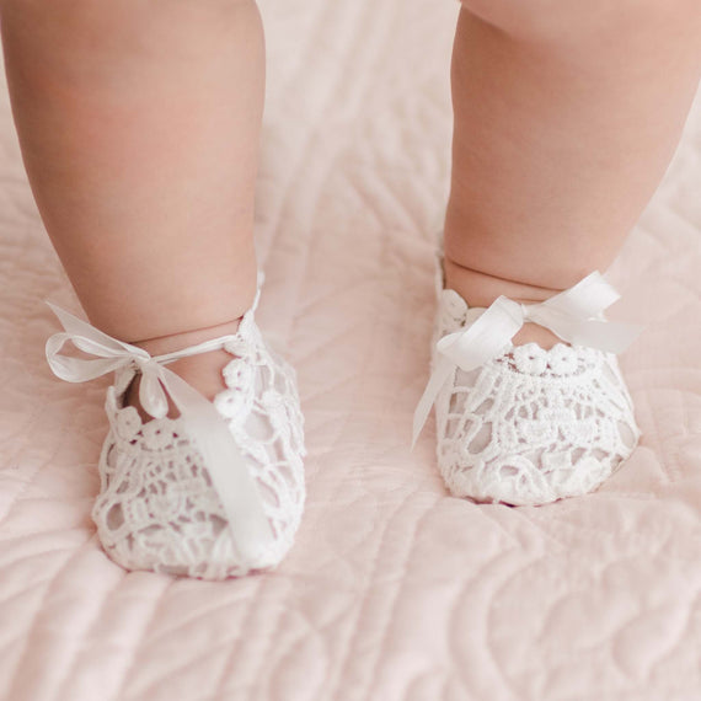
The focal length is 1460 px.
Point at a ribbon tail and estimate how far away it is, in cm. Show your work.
Position in the image: (225, 469)
Endpoints: (166, 368), (262, 555)
Size in pixels = sqrt((262 - 166)**2 + (555 - 368)**2) = 210 px
Real size ~ 5.2 cm
Distance = focal length * real size / size in pixels = 1460 * 5.2 / 210 = 36.2 cm
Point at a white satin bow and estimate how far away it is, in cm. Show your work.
Position in the image: (190, 410)
Endpoints: (52, 304), (273, 535)
Size in pixels = sqrt((273 - 52)**2 + (535 - 304)**2) = 320 px
Real size ~ 8.1 cm
Distance = focal length * real size / size in pixels = 1460 * 8.1 / 320 = 37.0 cm
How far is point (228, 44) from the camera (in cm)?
36.5
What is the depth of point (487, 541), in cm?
35.6
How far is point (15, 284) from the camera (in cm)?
46.3
